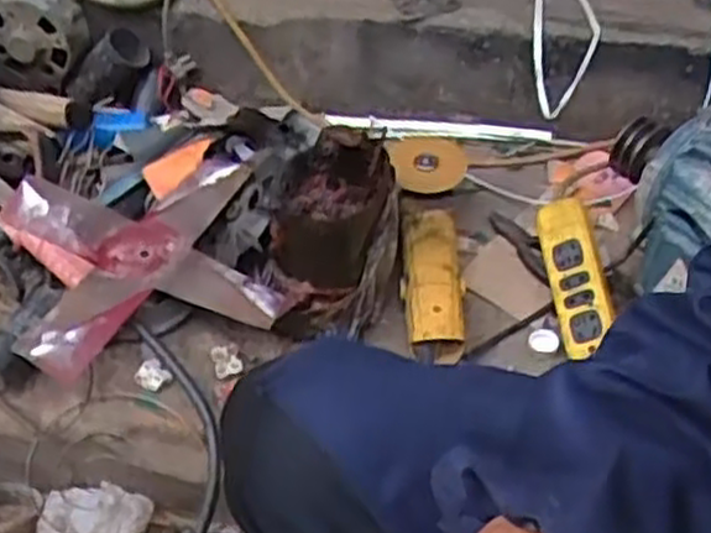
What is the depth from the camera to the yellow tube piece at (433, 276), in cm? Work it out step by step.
Opposite edges: (421, 210), (437, 360)
Actual span parallel to the image plane ≈ 16.2 cm
Apparent span = √((437 − 421)² + (360 − 210)²) = 151 px
Focal length ≈ 920 px
Distance = focal length × actual span ÷ apparent span = 920 × 16.2 ÷ 151 = 98.7 cm
